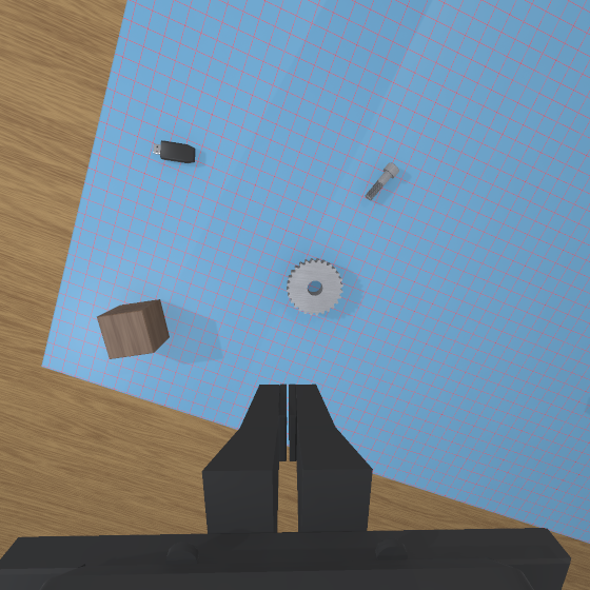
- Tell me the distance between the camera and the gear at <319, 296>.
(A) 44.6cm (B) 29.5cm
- B
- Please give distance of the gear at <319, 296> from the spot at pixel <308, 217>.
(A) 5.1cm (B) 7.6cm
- B
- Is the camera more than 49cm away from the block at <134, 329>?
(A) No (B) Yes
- A
